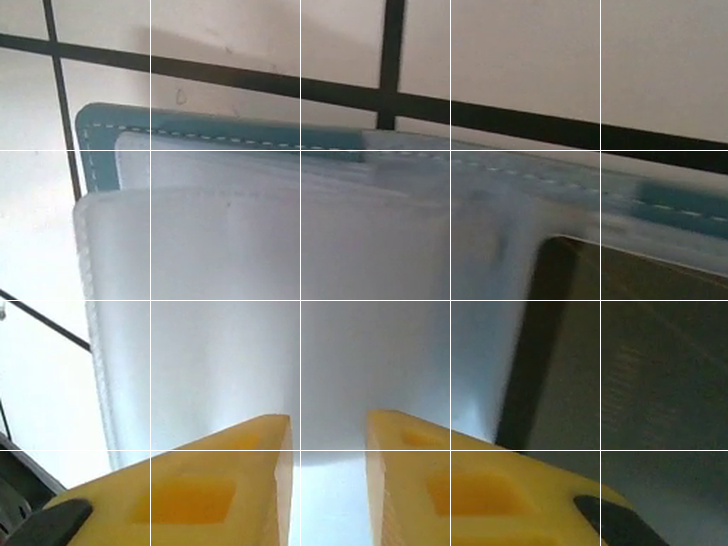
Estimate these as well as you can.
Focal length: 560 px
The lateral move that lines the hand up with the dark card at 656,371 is 4 cm to the right.
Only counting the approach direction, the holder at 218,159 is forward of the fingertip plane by 2 cm.
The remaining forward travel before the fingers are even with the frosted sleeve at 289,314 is 1 cm.
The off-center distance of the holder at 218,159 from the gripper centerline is 2 cm to the left.
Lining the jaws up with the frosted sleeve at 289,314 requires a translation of 1 cm to the left and 2 cm up.
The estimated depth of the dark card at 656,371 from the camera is 8 cm.
